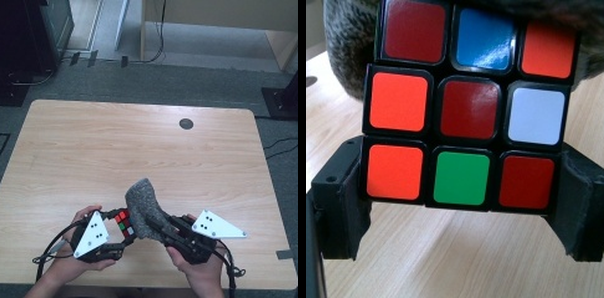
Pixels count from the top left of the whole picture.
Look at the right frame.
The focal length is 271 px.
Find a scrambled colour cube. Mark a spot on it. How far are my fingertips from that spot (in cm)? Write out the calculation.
Where the fingertips would meet: at (446, 166), depth ≈ 11.4 cm
Scrambled colour cube: at (467, 104), depth ≈ 7.9 cm
Ahead = object depth - fingertip depth = 7.9 - 11.4 = -3.5 cm
Right of the fingertips ≈ 0.3 cm
Down from the fingertips ≈ -2.0 cm
Straight-line distance = √(ahead² + right² + down²) = √((-3.5)² + 0.3² + (-2.0)²) = 4.0 cm
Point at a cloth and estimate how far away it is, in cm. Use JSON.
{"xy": [348, 51], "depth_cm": 11.7}
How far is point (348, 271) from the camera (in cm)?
19.6
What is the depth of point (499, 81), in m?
0.080
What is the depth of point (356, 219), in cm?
8.3
